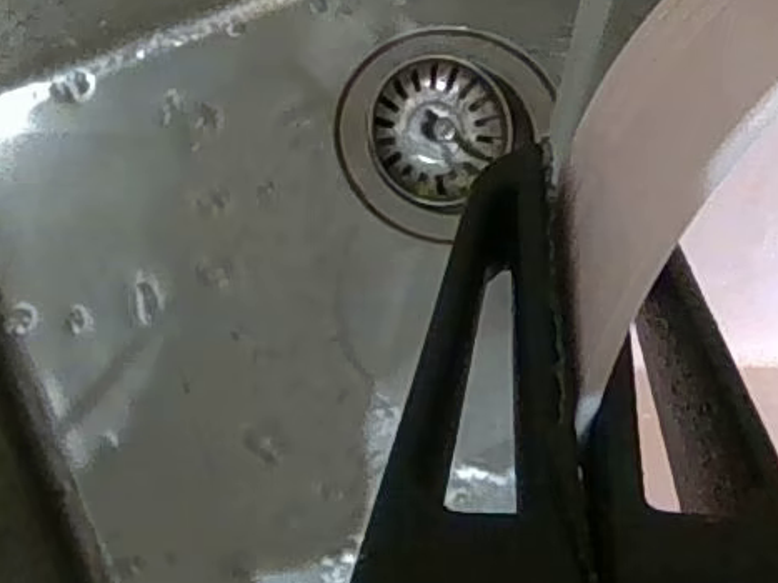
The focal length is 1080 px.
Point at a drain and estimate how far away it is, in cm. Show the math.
Position in the image: (447, 99)
Edge pixels: (364, 199), (499, 42)
Size in pixels = √((499 − 364)² + (199 − 42)²) = 207 px
Real size ≈ 11.1 cm
Distance = focal length × real size / size in pixels = 1080 × 11.1 / 207 = 57.9 cm
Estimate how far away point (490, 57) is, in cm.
56.9
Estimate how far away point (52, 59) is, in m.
0.533
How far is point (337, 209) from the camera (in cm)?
53.9
